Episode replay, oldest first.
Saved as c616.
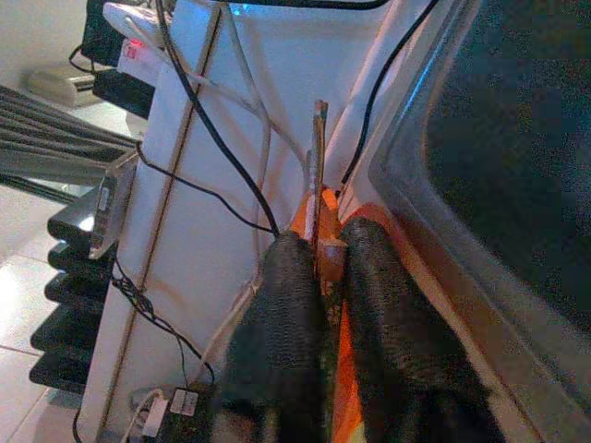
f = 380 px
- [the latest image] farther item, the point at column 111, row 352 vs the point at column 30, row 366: The point at column 30, row 366
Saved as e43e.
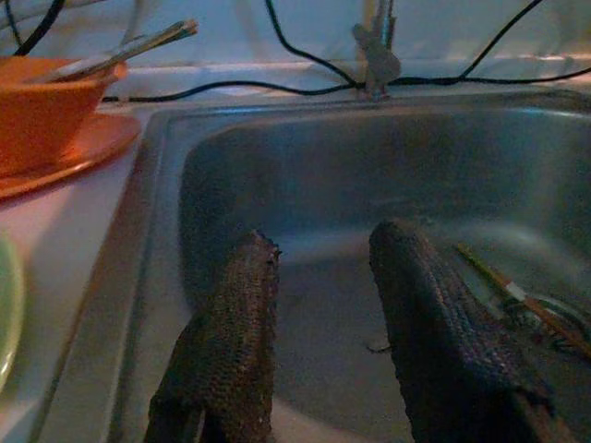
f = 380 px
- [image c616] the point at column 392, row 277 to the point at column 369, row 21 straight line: 0.38 m
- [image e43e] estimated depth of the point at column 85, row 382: 0.13 m
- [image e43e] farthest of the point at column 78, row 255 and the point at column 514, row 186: The point at column 514, row 186
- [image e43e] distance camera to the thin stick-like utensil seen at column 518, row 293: 0.43 m
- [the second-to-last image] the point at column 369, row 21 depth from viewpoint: 0.38 m
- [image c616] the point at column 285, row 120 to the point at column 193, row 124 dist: 0.10 m
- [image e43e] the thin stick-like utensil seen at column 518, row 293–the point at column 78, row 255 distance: 0.45 m
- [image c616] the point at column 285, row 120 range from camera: 0.42 m
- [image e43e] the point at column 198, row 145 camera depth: 0.33 m
